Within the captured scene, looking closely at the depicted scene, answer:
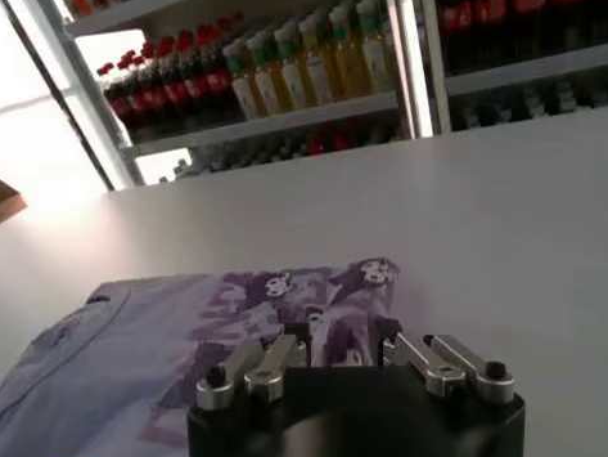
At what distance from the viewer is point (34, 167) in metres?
2.55

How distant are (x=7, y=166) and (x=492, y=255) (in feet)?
9.90

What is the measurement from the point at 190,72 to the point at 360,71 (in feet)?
1.52

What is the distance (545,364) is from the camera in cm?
22.1

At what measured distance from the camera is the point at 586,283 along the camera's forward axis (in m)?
0.26

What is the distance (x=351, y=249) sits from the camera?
371 mm

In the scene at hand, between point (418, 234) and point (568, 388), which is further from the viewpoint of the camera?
point (418, 234)

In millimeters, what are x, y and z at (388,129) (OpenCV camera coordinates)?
(245, -284, 1217)

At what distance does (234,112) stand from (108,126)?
1248 mm

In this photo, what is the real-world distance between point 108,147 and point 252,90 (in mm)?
1370

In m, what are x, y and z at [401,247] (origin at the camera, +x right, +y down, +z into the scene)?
(0.081, 0.016, 0.349)

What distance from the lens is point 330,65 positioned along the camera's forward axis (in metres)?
1.04

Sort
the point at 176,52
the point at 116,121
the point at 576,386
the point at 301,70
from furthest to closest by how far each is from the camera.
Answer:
the point at 116,121, the point at 176,52, the point at 301,70, the point at 576,386

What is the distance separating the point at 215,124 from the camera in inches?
48.51

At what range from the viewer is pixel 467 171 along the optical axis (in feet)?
1.38

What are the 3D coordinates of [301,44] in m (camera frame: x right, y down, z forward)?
(-0.005, -0.449, 1.050)

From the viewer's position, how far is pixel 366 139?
1.20 m

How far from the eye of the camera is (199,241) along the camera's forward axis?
1.571ft

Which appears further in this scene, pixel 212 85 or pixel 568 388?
pixel 212 85

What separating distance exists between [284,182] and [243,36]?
0.77 m

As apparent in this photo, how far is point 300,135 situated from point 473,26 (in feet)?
2.02

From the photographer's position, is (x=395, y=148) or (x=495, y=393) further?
(x=395, y=148)

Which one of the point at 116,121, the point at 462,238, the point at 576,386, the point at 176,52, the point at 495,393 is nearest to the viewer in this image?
the point at 495,393
